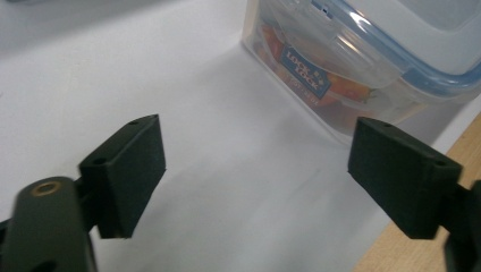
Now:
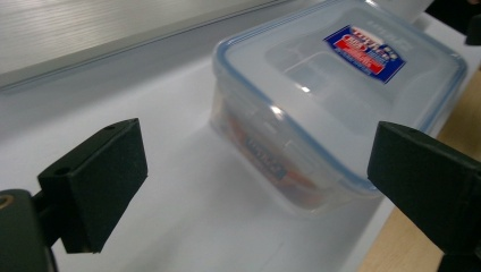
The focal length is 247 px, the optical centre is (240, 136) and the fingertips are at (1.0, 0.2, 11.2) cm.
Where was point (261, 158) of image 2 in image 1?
[300, 73]
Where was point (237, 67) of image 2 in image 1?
out of view
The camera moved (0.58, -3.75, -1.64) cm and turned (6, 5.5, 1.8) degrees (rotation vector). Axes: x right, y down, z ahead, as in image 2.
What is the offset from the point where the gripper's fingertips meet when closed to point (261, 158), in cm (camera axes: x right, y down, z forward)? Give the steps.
In image 1: (300, 73)
Lens distortion: small
Without the rotation = (300, 73) rotated by (-6, -5.5, -1.8) degrees = (273, 99)
Disparity in y = 99 - 158 = -59 px
Pixels from centre = 99 - 136 = -37 px
Depth = (focal length * move down - pixels from centre * move ahead) / disparity = (247 * (-3.75) - (-37) * (-1.64)) / (-59) = (-926.25 - 60.68) / (-59) = -986.93 / (-59) = 16.7 cm
Right of the camera = (x - centre x) * depth / focal length = (261 - 240) * 16.7 / 247 = 1.4 cm
Down from the camera = (y - centre y) * depth / focal length = (158 - 136) * 16.7 / 247 = 1.5 cm
From the fingertips = (right, down, depth) - fingertips = (1.4, 1.5, 16.7) - (1.0, 0.2, 11.2) = (0.4, 1.3, 5.5) cm
If I closed now, would that point be between the fingertips? no
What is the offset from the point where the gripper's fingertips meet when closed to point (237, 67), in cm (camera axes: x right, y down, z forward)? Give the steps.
In image 1: out of view, so can't triangulate
Depth by eye: about 14.0 cm
Right of the camera = (x - centre x) * depth / focal length = (237 - 240) * 14.0 / 247 = -0.2 cm
Down from the camera = (y - centre y) * depth / focal length = (67 - 136) * 14.0 / 247 = -3.9 cm
From the fingertips = (right, down, depth) - fingertips = (-0.2, -3.9, 14.0) - (1.0, 0.2, 11.2) = (-1.2, -4.1, 2.8) cm
If I closed now, would that point be between the fingertips? no
